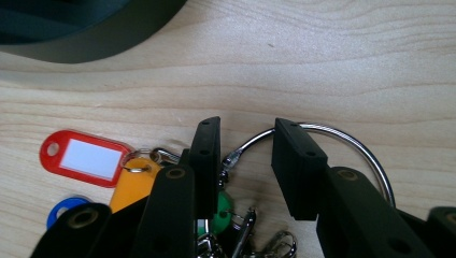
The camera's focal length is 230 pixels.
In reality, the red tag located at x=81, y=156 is 2 cm wide.
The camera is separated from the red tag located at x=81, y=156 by 11 cm.
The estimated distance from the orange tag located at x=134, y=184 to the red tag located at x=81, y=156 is 3 cm.
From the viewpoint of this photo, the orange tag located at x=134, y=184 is 10 cm away.
